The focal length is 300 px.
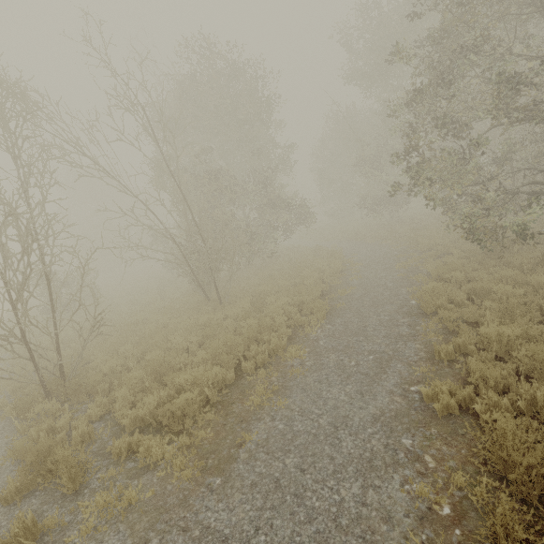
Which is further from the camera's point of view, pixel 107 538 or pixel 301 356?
pixel 301 356

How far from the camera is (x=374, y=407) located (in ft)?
18.4

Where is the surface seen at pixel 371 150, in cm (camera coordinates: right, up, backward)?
(709, 874, -2142)

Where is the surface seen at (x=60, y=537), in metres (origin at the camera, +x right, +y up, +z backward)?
(-2.93, -3.67, -4.17)

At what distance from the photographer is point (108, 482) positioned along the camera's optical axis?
497 cm

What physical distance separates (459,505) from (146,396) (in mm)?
6176

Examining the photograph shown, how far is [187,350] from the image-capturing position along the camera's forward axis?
10.0 m

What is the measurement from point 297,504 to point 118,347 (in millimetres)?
8627

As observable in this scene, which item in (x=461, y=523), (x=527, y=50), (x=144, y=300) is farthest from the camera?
(x=144, y=300)

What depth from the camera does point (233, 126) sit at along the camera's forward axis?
699 inches

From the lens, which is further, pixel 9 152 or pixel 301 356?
pixel 9 152

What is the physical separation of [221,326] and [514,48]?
16625 millimetres

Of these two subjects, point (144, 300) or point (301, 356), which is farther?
point (144, 300)

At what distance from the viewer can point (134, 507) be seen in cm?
443

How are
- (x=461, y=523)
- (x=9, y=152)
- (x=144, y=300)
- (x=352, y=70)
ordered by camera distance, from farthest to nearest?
(x=352, y=70) > (x=144, y=300) > (x=9, y=152) > (x=461, y=523)

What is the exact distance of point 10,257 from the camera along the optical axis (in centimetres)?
672

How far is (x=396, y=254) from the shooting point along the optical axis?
654 inches

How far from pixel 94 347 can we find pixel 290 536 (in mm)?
9840

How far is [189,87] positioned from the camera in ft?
58.2

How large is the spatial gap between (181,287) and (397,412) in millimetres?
15737

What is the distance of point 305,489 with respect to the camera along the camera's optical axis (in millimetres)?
4328

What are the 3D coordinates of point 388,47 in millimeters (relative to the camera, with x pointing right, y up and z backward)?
(7642, 14837, -19578)
